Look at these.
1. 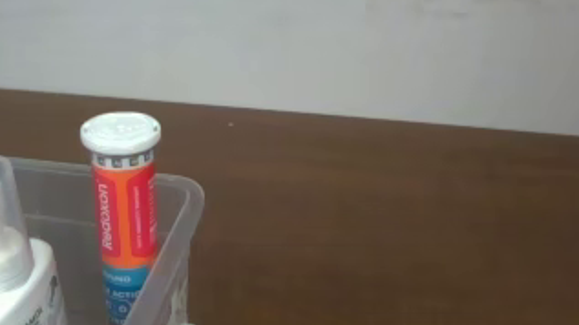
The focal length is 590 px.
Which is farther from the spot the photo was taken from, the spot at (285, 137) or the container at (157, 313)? spot at (285, 137)
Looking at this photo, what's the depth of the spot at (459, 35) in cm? 59.6
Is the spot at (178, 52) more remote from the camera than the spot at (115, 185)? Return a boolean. true
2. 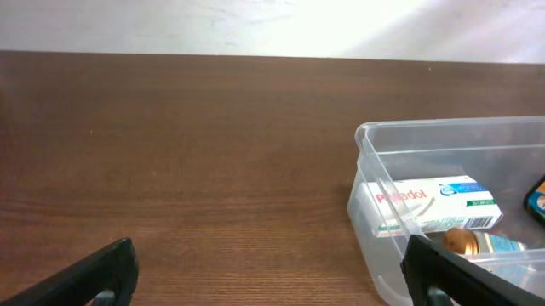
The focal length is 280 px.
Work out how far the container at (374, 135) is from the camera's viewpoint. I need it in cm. 24.1
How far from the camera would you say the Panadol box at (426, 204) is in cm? 25.6
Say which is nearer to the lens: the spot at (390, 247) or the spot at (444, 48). spot at (390, 247)
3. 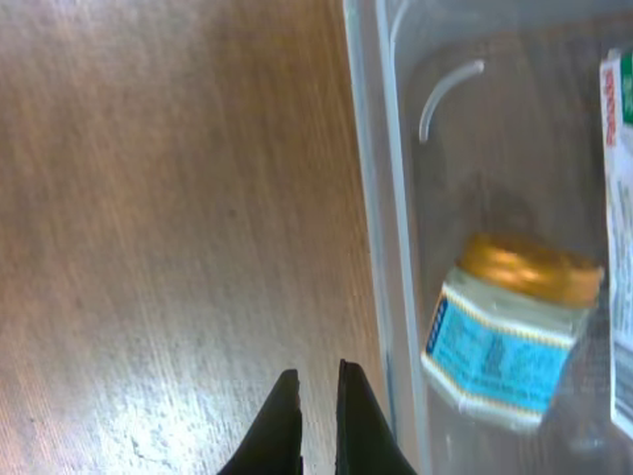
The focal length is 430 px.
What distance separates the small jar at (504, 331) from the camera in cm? 12.5
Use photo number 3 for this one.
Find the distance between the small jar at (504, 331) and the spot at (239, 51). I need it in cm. 13.5
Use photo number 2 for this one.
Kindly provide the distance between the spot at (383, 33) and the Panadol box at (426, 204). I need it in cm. 44.9
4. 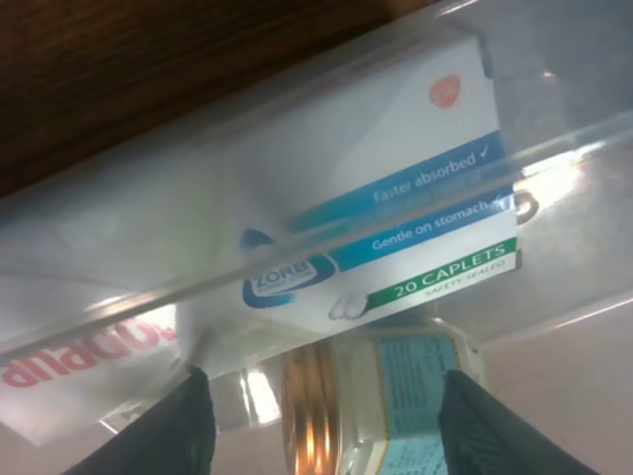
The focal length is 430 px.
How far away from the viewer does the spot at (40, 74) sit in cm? 8.8
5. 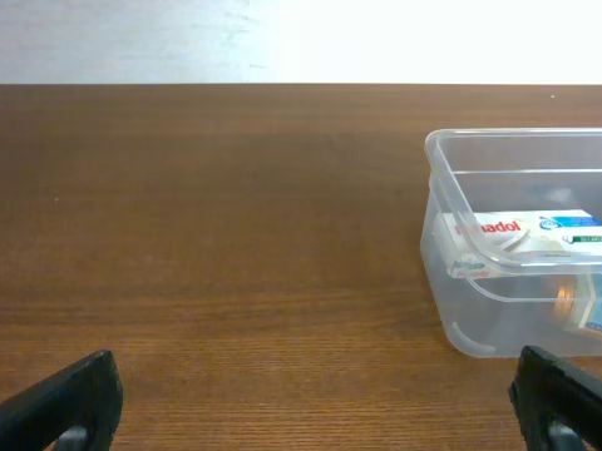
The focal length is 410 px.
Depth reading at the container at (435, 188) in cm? 25.6
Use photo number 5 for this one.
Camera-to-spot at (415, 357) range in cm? 25.8
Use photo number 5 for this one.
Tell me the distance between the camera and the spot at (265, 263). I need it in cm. 32.3
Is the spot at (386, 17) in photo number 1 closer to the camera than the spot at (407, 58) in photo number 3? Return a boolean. false
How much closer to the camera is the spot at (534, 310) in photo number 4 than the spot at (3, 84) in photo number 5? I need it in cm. 44.5
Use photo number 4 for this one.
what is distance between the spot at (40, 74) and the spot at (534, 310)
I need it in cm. 15.2
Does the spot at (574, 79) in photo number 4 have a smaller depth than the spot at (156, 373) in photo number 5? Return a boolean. true
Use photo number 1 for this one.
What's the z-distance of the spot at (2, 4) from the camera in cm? 62.0
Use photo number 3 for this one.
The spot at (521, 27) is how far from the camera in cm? 14.8
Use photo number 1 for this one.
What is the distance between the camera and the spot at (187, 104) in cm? 63.4
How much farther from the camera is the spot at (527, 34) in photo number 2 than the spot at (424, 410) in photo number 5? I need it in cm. 35.6
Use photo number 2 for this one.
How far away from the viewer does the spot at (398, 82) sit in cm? 52.5
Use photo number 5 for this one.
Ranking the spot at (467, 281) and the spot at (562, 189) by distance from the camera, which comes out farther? spot at (562, 189)
